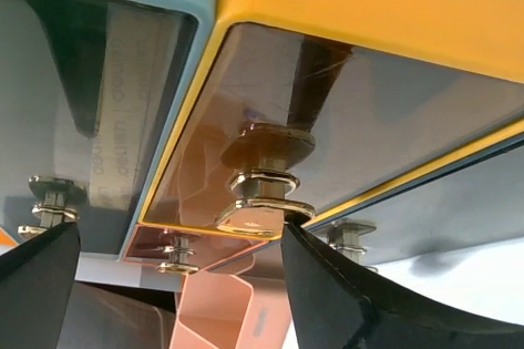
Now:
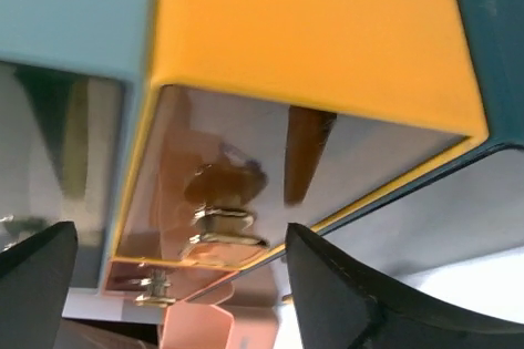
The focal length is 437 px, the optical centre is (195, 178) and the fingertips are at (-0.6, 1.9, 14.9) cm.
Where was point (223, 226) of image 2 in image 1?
[266, 191]
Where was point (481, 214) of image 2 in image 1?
out of view
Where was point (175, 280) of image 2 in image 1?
[198, 249]
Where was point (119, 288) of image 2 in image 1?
[140, 255]
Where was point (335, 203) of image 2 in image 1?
[387, 171]
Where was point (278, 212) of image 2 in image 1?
[324, 181]
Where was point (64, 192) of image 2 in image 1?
[96, 153]
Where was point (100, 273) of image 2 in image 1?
[124, 238]
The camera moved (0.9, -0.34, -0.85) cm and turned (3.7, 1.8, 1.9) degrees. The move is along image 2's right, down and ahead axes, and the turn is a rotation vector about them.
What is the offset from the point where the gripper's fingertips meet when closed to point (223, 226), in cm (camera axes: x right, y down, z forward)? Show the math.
In image 1: (266, 191)
Lens distortion: small
Without the rotation = (266, 191) rotated by (-3.7, -1.8, -1.9) degrees = (253, 217)
Shift in x = 253 − 223 = 30 px
Pixels from centre = 253 − 195 = 58 px
Depth = (focal length × move right − pixels from centre × move ahead) / shift = (437 × 0.9 − 58 × (-0.85)) / 30 = (393.3 − (-49.3)) / 30 = 442.6 / 30 = 14.8 cm
Right of the camera = (x − centre x) × depth / focal length = (223 − 195) × 14.8 / 437 = 0.9 cm
Down from the camera = (y − centre y) × depth / focal length = (226 − 178) × 14.8 / 437 = 1.6 cm
From the fingertips = (right, down, depth) − fingertips = (0.9, 1.6, 14.8) − (-0.6, 1.9, 14.9) = (1.5, -0.3, -0.1) cm
Between the fingers? yes
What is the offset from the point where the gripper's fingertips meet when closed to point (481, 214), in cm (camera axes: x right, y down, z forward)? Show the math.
In image 1: out of view, so can't triangulate
Depth by eye ≈ 13.3 cm
Right of the camera = (x − centre x) × depth / focal length = (481 − 195) × 13.3 / 437 = 8.7 cm
Down from the camera = (y − centre y) × depth / focal length = (214 − 178) × 13.3 / 437 = 1.1 cm
From the fingertips = (right, down, depth) − fingertips = (8.7, 1.1, 13.3) − (-0.6, 1.9, 14.9) = (9.3, -0.8, -1.6) cm
Between the fingers? no
